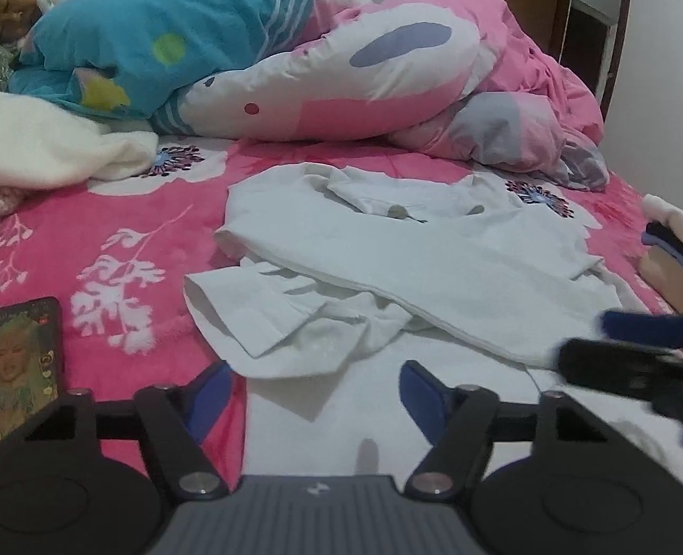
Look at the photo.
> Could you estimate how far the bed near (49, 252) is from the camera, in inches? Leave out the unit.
11.0
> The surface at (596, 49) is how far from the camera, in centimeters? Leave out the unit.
246.0
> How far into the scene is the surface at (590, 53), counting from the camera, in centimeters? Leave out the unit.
248.7
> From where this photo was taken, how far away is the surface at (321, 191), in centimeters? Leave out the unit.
45.7
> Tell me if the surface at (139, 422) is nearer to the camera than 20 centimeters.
yes
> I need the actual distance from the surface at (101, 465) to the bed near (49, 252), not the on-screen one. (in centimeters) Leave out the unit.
31.4
